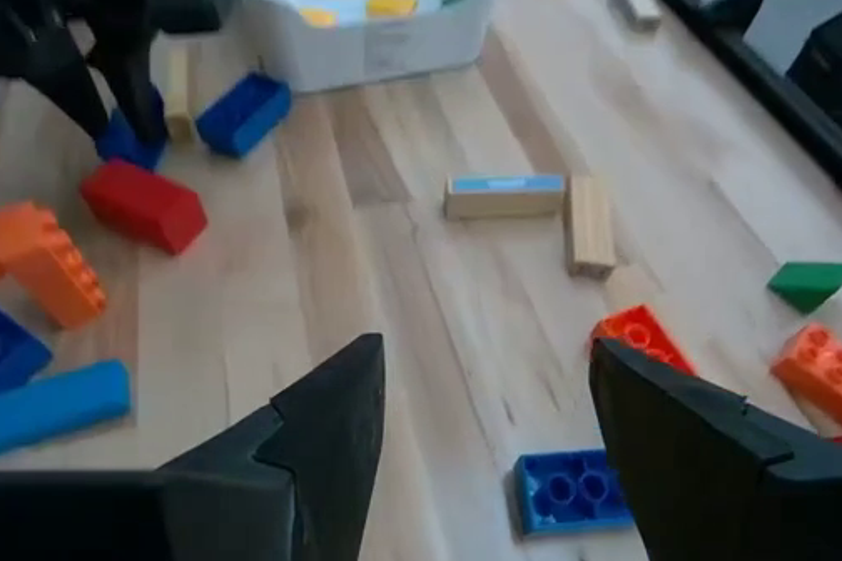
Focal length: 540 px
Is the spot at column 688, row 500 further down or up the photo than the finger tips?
Down.
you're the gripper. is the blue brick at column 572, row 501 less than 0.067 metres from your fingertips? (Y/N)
N.
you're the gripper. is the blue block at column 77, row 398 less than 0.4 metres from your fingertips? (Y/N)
Y.
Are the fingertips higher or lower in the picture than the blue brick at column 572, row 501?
Higher.
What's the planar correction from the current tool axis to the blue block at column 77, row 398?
Left: 0.184 metres, down: 0.092 metres.
